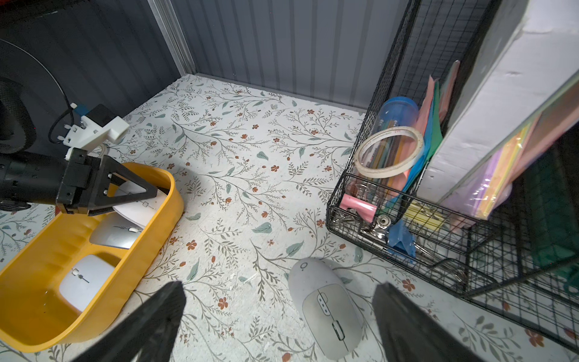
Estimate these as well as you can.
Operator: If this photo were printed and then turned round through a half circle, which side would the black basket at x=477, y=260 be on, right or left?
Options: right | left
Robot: left
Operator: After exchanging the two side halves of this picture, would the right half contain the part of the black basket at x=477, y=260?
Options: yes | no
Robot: no
